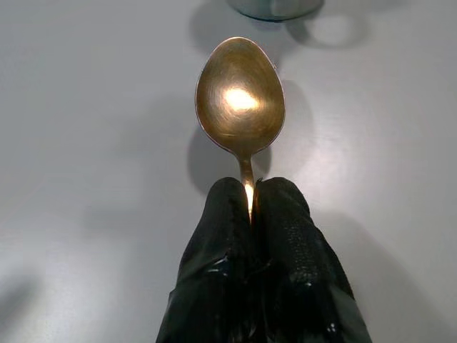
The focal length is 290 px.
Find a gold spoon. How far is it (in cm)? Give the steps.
Pixel: (238, 93)
Edge pixels: (214, 141), (283, 105)
Size in pixels = √((283 - 214)² + (141 - 105)²) = 78 px
Physical size ≈ 3.3 cm
Depth = focal length × physical size / size in pixels = 290 × 3.3 / 78 = 12.3 cm
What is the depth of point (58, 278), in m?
0.127
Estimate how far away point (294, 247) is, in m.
0.065
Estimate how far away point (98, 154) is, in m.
0.149
